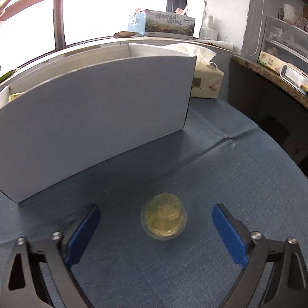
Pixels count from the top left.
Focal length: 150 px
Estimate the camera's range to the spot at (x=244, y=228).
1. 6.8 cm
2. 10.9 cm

1. 6.8 cm

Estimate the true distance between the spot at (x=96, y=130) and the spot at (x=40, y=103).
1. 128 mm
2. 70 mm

2. 70 mm

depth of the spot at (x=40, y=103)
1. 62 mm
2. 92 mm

2. 92 mm

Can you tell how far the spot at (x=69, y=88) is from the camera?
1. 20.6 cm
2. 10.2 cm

2. 10.2 cm

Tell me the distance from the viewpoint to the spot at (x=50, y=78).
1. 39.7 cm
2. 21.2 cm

2. 21.2 cm

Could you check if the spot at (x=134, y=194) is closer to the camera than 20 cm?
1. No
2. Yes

2. Yes

